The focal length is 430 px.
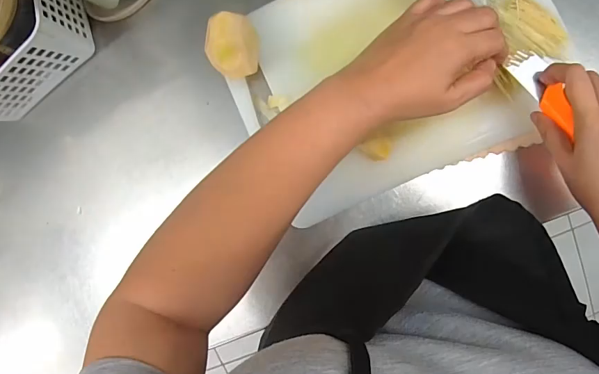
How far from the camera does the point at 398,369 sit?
164 mm

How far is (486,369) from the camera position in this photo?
15.7 centimetres

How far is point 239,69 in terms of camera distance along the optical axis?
1.172 feet

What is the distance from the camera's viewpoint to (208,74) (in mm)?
413

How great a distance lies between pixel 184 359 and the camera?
220 millimetres

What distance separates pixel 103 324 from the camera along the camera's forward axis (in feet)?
0.737

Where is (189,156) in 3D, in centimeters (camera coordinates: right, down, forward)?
(-10.8, -3.3, 41.1)

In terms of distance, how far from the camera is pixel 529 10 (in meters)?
0.330

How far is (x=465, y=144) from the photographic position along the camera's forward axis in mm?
358

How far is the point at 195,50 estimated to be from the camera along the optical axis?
1.367 feet
